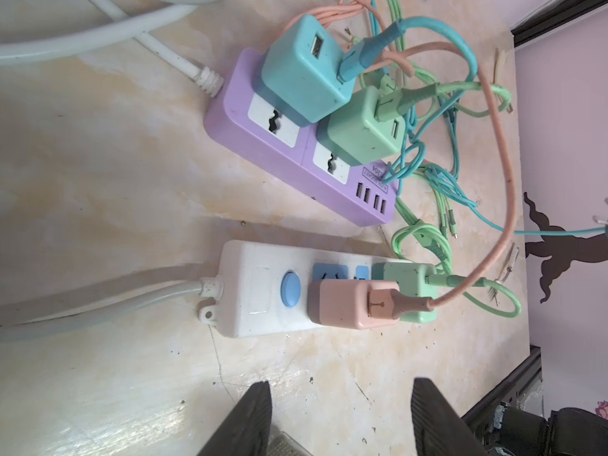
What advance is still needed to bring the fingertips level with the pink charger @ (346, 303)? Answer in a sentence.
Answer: It's 2.6 in.
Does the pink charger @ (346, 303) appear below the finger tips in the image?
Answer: No.
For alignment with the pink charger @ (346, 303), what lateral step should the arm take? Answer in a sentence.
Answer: It's 0.2 in right.
